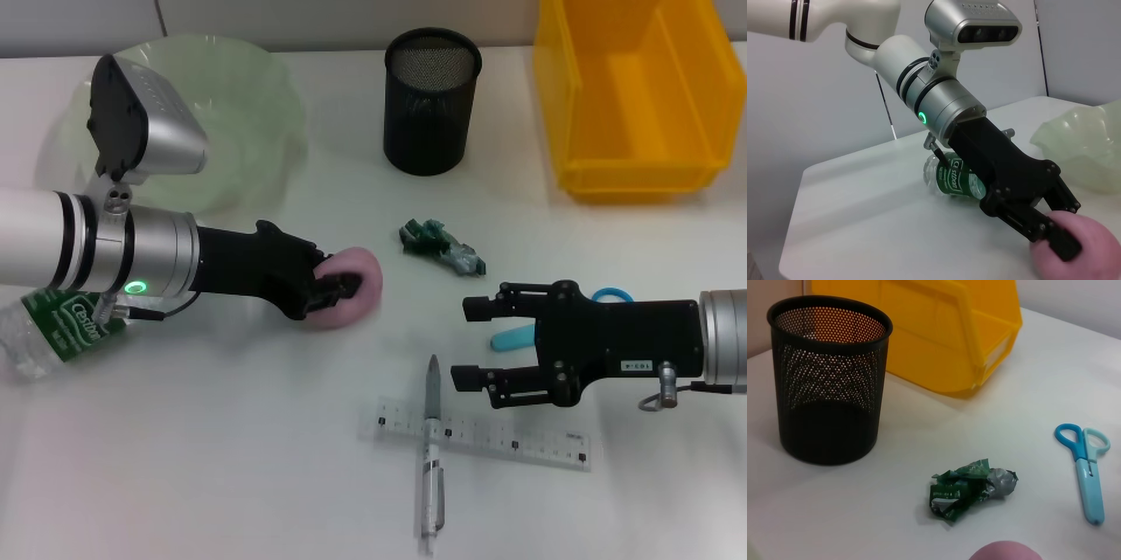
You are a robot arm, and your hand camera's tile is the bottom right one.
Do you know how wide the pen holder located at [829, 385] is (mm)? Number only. 75
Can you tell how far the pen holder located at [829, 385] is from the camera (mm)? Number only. 238
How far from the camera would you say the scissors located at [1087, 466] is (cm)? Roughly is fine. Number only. 32
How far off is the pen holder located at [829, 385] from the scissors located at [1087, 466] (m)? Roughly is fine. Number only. 0.23
